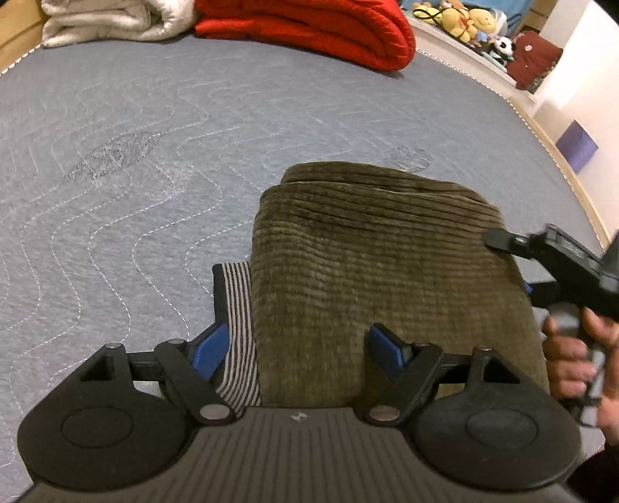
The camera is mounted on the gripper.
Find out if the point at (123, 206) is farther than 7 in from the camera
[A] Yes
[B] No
[A] Yes
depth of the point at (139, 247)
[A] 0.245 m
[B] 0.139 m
[A] 0.245 m
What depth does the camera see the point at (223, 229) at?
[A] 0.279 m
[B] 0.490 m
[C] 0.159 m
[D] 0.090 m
[A] 0.279 m
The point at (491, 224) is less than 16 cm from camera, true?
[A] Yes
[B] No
[B] No
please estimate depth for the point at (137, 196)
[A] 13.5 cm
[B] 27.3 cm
[B] 27.3 cm
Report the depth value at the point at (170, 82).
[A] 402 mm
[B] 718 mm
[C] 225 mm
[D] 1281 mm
[A] 402 mm
